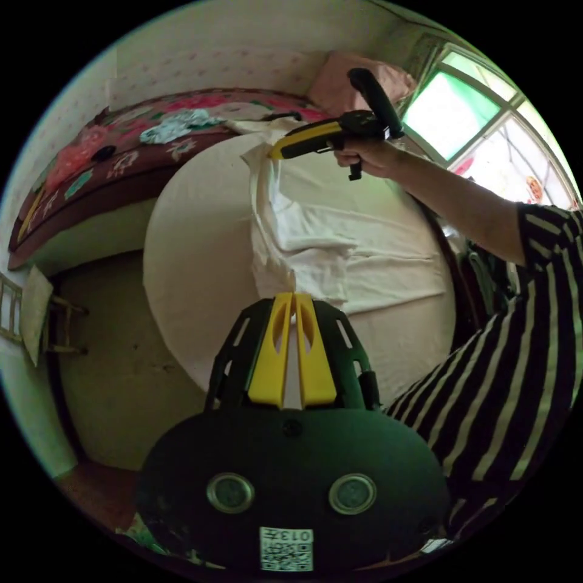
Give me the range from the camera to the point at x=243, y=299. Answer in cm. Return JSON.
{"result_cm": 26.5}
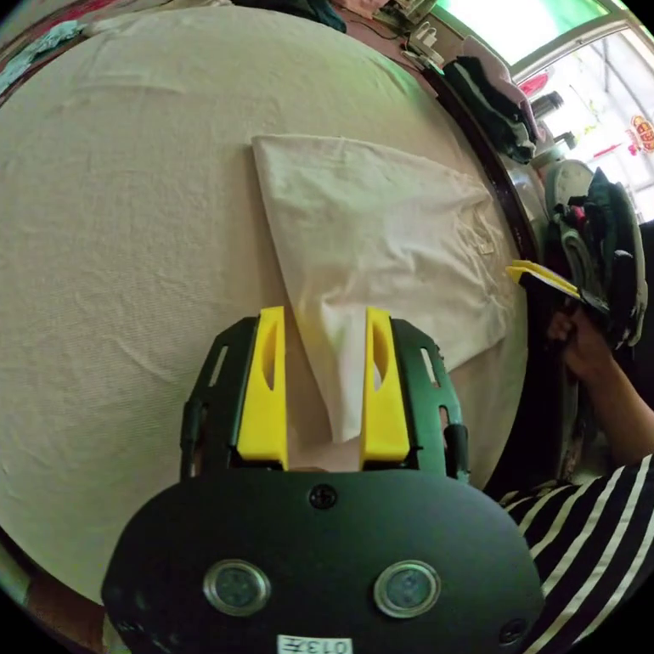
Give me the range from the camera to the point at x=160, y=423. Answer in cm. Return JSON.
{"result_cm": 11.8}
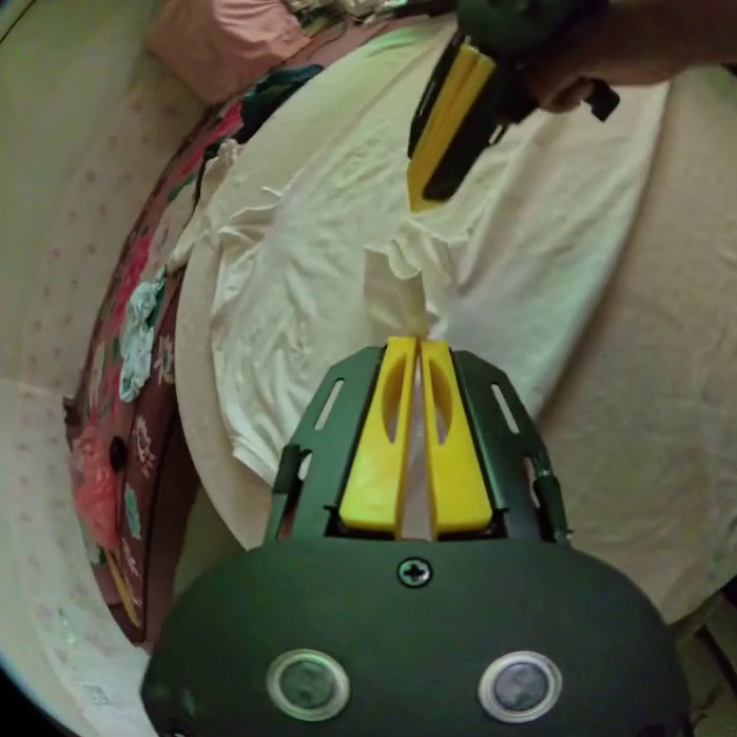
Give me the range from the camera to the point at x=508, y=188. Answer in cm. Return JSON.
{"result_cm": 19.9}
